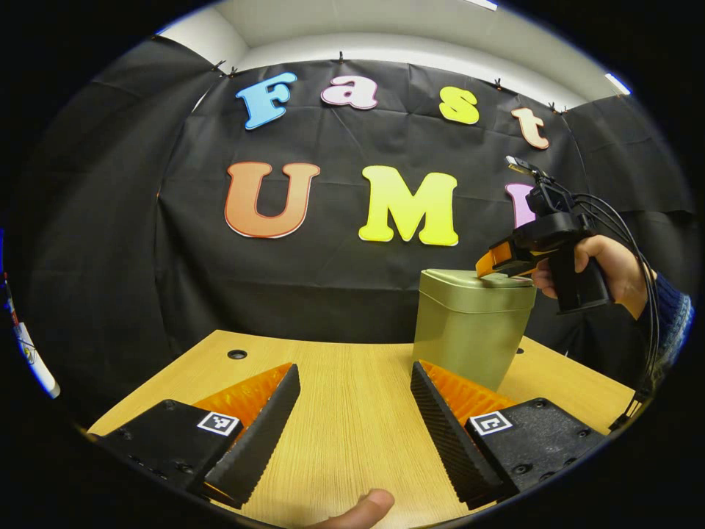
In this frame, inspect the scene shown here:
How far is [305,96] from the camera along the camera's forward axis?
69.1cm

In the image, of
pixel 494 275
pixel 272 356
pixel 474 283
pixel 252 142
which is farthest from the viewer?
pixel 252 142

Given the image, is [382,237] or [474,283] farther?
[382,237]

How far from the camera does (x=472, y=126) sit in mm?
704

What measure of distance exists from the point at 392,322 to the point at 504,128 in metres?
1.01

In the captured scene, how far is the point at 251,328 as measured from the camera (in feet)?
2.12

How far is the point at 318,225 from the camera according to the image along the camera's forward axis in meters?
0.69

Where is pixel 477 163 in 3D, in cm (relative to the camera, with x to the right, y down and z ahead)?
(46.8, -43.7, 72.0)

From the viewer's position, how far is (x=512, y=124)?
2.190 ft

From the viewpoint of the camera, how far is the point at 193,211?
614 millimetres

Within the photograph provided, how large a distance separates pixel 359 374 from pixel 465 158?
0.88 metres

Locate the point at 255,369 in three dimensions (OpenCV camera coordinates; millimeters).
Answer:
(-217, 262, 443)

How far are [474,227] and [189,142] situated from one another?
44.04 inches

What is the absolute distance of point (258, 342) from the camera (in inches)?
22.76

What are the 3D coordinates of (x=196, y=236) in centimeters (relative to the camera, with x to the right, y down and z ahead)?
(-48.8, -10.0, 61.4)

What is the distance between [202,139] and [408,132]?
77.7 centimetres

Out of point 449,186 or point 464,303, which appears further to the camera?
point 449,186

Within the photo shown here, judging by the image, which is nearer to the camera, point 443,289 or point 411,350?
point 443,289

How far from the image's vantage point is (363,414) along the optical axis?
33.0 cm

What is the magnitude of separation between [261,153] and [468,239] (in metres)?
0.77

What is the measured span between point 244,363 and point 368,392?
0.948ft

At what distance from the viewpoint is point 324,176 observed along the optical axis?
69.7 centimetres

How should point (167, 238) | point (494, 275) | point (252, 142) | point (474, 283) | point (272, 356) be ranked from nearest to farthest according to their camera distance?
point (474, 283)
point (494, 275)
point (272, 356)
point (167, 238)
point (252, 142)
